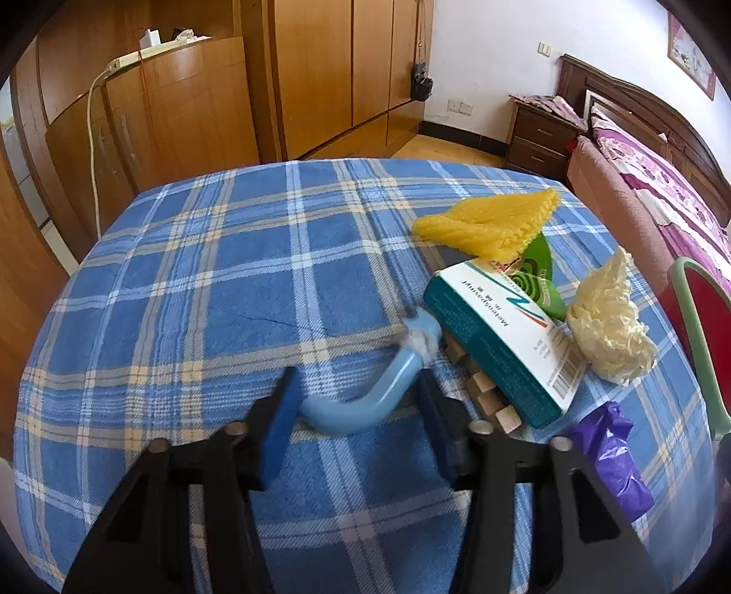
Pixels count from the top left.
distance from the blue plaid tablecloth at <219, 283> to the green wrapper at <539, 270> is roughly 8.4 in
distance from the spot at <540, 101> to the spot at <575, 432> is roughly 76.0 in
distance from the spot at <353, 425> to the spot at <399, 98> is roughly 63.1 in
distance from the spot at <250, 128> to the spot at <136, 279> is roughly 24.6 in
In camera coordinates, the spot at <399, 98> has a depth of 47.7 in.
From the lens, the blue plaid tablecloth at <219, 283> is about 6.3 in away.
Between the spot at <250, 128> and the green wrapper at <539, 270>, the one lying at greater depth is the spot at <250, 128>.
